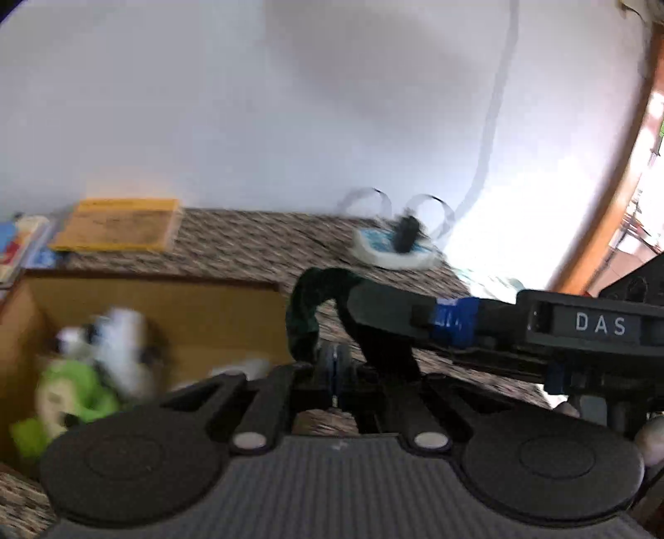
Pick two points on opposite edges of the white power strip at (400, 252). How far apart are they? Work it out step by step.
True size ~ 18.7 cm
Edge pixels: (352, 242), (441, 261)
Size in pixels = sqrt((441 - 352)**2 + (261 - 242)**2) = 91 px
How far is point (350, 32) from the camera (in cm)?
46.2
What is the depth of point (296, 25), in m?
0.430
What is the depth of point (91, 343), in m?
0.215
